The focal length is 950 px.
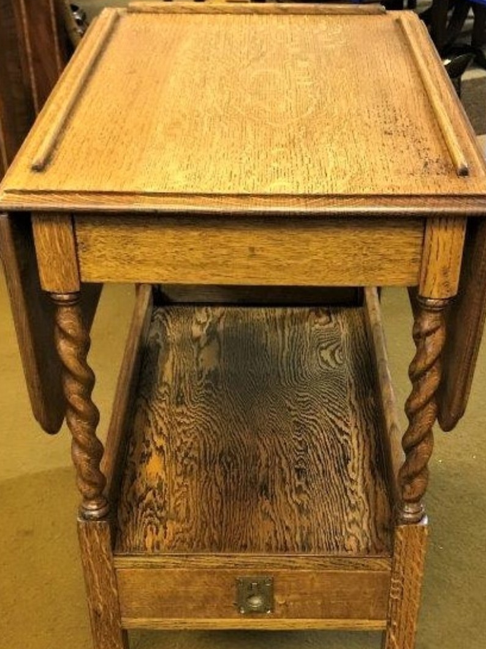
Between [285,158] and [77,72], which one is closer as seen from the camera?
[285,158]

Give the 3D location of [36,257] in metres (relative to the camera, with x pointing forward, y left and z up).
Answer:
(1.08, 0.23, 0.07)

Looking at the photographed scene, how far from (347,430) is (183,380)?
0.97ft

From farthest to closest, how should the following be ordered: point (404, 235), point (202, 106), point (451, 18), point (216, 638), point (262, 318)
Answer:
point (451, 18)
point (262, 318)
point (216, 638)
point (202, 106)
point (404, 235)

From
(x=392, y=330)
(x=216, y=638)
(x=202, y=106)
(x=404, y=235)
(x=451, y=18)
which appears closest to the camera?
(x=404, y=235)

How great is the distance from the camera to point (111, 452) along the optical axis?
136cm

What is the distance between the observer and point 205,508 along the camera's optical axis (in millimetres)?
1336

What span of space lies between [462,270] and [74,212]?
45 cm

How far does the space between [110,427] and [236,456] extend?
196 mm

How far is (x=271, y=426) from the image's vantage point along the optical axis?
151cm

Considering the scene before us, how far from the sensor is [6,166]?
2.48m

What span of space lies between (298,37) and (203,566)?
0.82 m

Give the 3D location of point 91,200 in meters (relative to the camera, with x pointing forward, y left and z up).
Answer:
(0.99, 0.16, 0.13)

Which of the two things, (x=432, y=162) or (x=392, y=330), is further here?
(x=392, y=330)

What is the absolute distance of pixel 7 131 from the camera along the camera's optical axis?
2444 mm

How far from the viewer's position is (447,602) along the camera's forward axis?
1.53 meters

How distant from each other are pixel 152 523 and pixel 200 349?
451 millimetres

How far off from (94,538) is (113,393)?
87cm

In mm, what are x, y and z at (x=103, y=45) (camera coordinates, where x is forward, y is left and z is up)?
(1447, 208, 414)

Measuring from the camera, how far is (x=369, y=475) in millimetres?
1394

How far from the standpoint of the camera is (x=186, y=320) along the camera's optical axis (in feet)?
5.81

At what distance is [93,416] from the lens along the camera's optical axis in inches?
45.4

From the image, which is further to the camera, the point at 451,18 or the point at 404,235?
the point at 451,18
